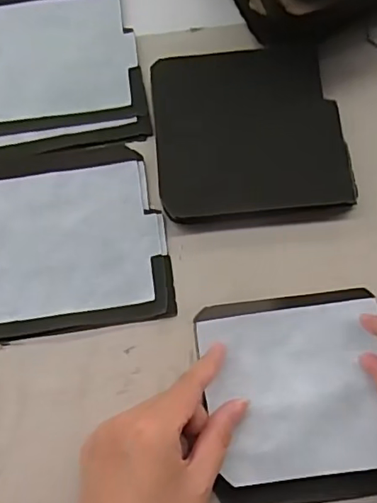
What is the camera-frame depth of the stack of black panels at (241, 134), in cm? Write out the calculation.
Opposite edges: (155, 143), (340, 122)
Physical size across the line of sight ≈ 13.7 cm
Size in the image = √((340 − 155)² + (143 − 122)²) = 186 px
Focal length ≈ 540 px
Depth = focal length × physical size / size in the image = 540 × 13.7 / 186 = 39.8 cm
